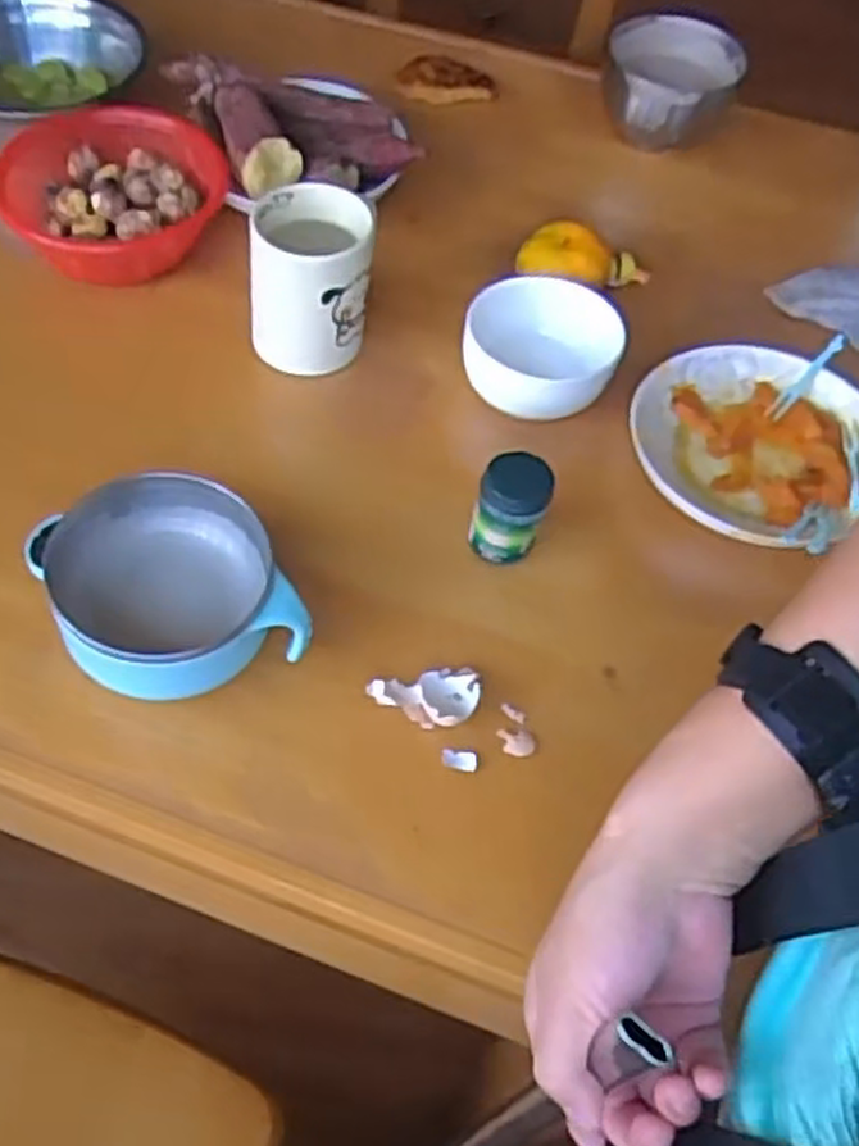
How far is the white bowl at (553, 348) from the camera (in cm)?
72.5
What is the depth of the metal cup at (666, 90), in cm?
90.6
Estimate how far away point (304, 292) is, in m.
0.684
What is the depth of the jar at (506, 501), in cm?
64.0
